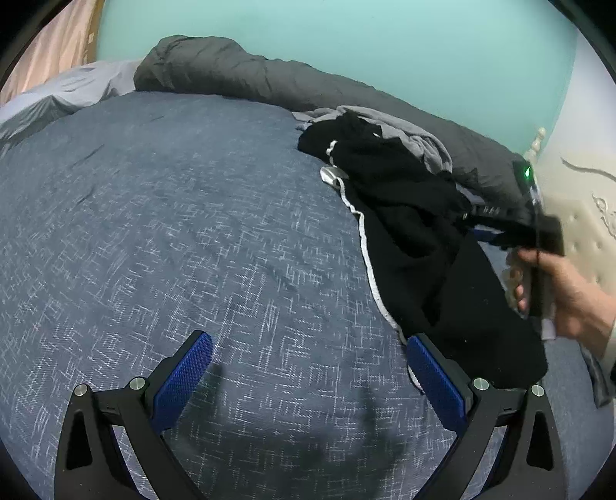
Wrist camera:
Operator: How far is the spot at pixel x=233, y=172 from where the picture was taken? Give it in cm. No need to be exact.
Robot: 30 centimetres.
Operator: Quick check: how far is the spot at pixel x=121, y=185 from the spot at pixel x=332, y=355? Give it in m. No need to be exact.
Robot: 0.30 metres.
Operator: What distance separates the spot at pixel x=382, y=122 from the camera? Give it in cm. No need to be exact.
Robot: 55 centimetres.
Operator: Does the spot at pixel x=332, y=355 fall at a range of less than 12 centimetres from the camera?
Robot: No.
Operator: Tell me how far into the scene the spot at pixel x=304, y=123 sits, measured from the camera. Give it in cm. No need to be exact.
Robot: 56 centimetres.
